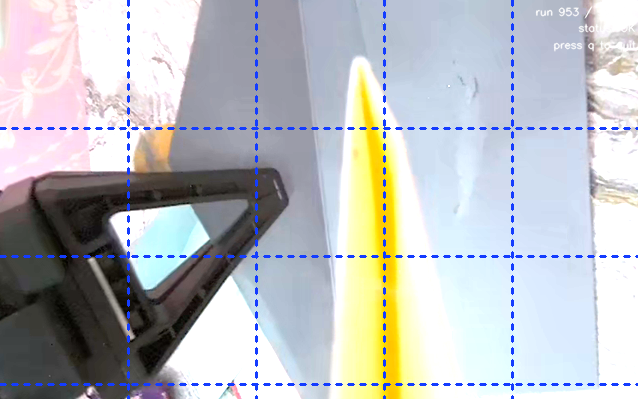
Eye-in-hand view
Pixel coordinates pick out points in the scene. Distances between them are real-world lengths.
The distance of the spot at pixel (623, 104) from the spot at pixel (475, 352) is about twelve centimetres.
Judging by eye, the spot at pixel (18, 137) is sixty-four centimetres from the camera.
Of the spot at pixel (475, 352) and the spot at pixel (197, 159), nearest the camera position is the spot at pixel (197, 159).
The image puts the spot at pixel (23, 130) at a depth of sixty-four centimetres.
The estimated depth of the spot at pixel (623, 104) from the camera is twenty centimetres.
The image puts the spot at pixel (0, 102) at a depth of sixty-three centimetres.
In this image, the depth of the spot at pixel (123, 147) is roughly fifty-five centimetres.
